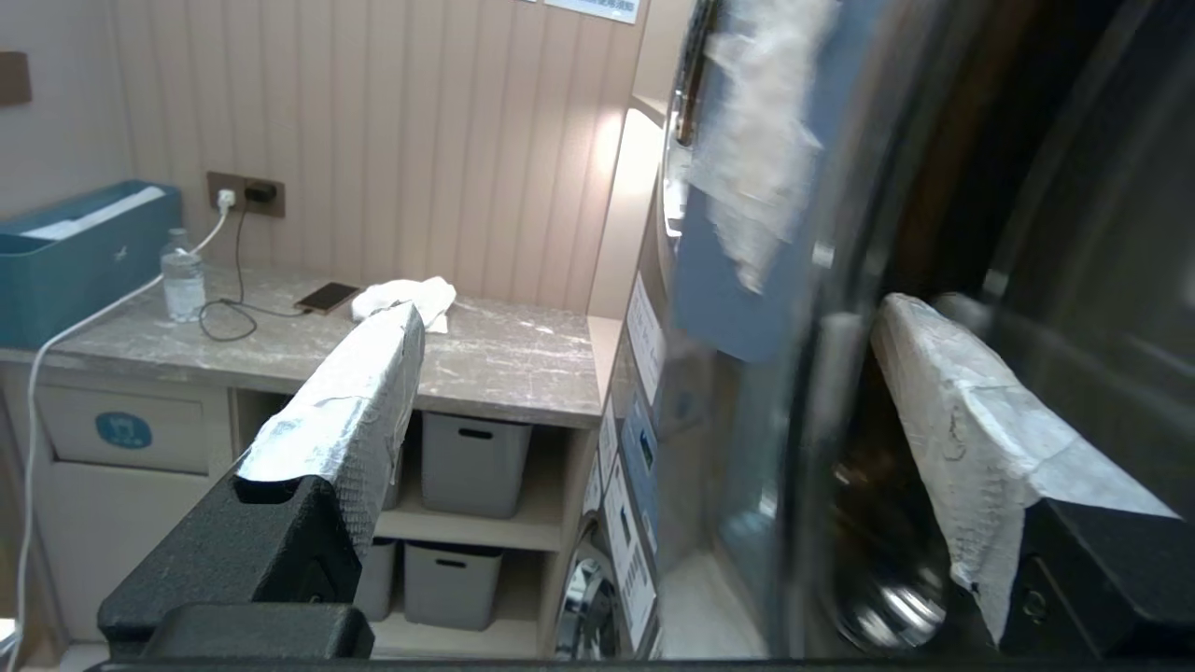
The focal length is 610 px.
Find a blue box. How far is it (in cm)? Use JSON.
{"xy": [75, 256], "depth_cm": 113.6}
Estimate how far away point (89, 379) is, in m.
1.150
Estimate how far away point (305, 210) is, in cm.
149.6
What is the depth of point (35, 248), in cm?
109.3
